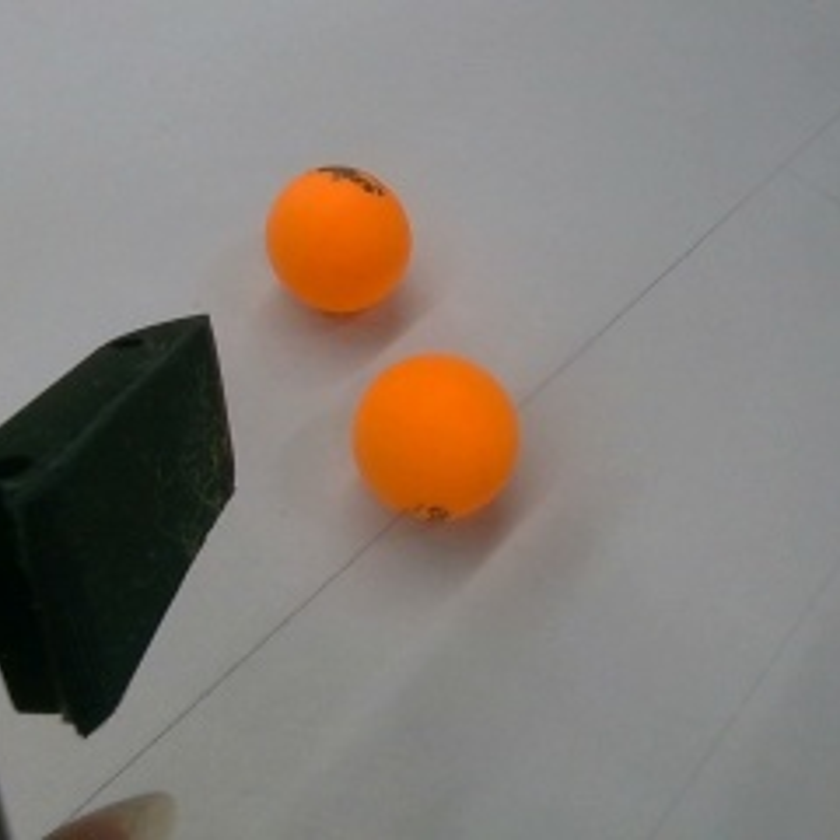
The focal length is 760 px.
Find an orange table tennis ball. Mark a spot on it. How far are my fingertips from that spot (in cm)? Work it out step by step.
Where the fingertips would meet: pixel (536, 387), depth ≈ 10.8 cm
Orange table tennis ball: pixel (337, 218), depth ≈ 19.8 cm
Forward = object depth - fingertip depth = 19.8 - 10.8 = 9.0 cm
Right of the fingertips ≈ -4.8 cm
Down from the fingertips ≈ -4.8 cm
Total distance = √(forward² + right² + down²) = √(9.0² + (-4.8)² + (-4.8)²) = 11.3 cm
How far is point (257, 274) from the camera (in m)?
0.230
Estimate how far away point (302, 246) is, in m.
0.200
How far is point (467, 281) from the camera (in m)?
0.237
